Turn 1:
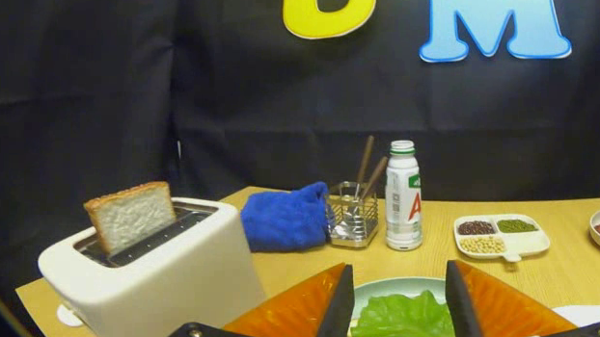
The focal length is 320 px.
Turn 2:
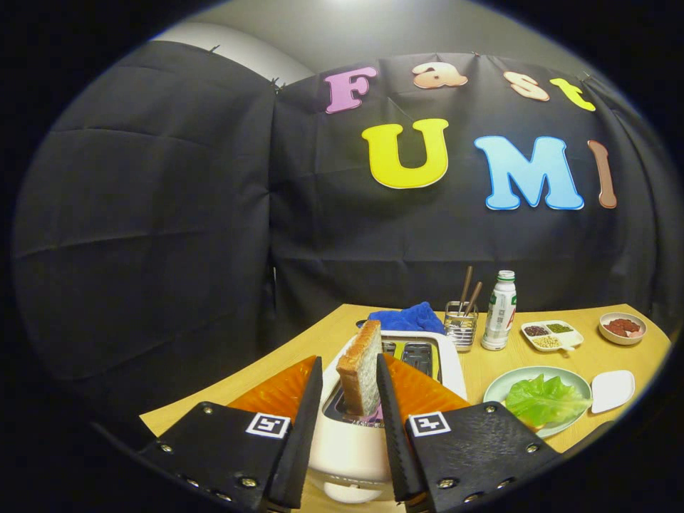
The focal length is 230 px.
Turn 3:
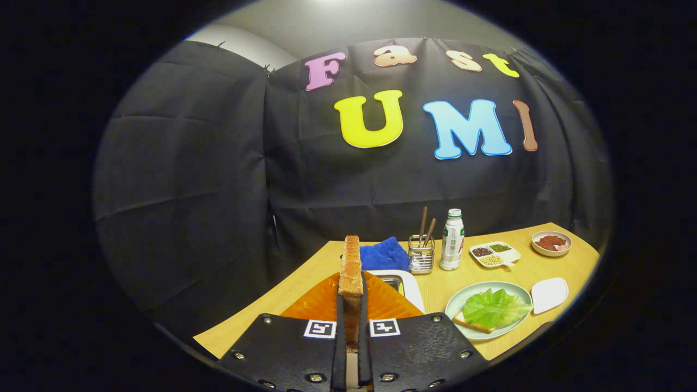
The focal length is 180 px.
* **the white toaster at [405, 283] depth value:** 214 millimeters.
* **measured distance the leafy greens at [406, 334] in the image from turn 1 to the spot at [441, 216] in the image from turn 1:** 420 millimeters.
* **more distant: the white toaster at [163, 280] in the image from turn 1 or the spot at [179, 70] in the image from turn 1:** The spot at [179, 70] in the image from turn 1.
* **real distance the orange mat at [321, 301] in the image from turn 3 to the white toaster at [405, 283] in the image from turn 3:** 162 millimeters.
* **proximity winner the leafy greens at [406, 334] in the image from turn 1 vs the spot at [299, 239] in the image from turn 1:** The leafy greens at [406, 334] in the image from turn 1.
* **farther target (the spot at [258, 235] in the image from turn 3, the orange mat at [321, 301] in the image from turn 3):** The spot at [258, 235] in the image from turn 3.
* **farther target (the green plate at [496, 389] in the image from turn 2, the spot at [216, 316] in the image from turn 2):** The spot at [216, 316] in the image from turn 2.
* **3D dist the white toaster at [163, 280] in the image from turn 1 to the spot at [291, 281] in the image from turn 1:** 281 millimeters.
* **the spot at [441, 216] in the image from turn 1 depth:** 620 millimeters.
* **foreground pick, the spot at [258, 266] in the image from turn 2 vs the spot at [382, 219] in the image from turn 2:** The spot at [382, 219] in the image from turn 2.
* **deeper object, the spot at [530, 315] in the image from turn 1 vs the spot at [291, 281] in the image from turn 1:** The spot at [291, 281] in the image from turn 1.
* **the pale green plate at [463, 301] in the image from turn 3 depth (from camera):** 290 millimeters.
